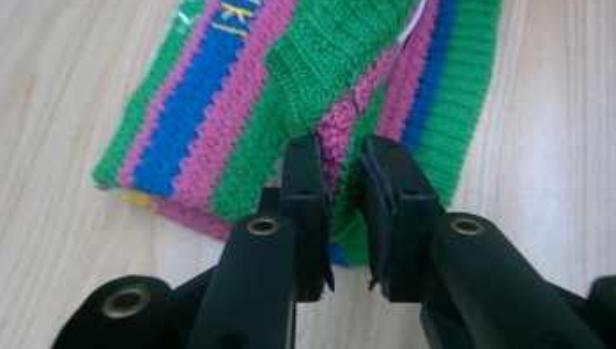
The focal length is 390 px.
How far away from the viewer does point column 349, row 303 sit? It's roughly 121 mm from the lens.
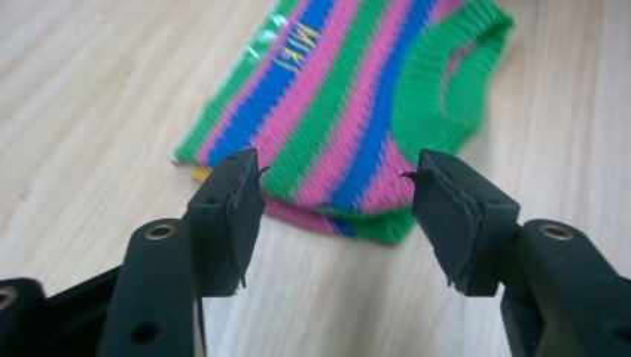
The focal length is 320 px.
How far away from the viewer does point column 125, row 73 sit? It's roughly 222 mm from the lens.
